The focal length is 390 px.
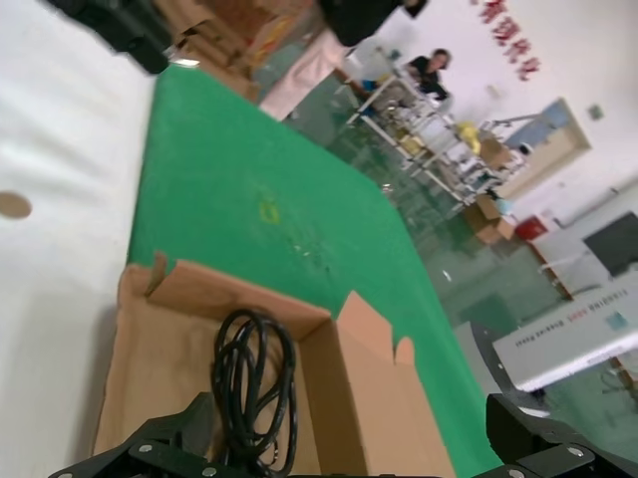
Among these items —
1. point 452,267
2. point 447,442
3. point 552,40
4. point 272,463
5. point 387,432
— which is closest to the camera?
point 272,463

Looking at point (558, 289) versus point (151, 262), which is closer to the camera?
point (151, 262)

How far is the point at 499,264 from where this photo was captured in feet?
16.149

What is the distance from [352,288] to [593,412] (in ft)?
14.396

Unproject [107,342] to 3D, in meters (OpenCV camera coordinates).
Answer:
(-0.159, 0.075, 0.288)

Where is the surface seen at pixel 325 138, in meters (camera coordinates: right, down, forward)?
(0.038, -0.906, 3.454)

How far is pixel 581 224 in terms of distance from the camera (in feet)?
20.503

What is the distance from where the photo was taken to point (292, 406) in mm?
329

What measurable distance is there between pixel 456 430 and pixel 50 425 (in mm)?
489

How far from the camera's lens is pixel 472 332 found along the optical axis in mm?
2200

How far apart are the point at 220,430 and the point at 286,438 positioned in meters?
0.068

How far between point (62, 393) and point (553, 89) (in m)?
6.279

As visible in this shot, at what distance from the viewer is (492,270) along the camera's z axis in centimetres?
450.6

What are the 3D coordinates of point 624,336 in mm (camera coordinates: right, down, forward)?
(1450, 454, 1844)

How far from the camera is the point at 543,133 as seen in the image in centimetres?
555.9

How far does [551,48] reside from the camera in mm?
4839

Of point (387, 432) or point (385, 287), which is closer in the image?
point (387, 432)

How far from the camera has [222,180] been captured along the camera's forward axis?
0.514 meters

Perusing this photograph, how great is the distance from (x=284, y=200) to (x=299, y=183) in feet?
0.260

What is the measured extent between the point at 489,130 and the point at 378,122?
195.7 centimetres

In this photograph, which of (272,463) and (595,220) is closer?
(272,463)

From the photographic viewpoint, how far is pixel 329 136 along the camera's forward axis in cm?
357.2

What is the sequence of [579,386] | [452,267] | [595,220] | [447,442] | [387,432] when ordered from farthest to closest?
[595,220] > [579,386] > [452,267] > [447,442] > [387,432]
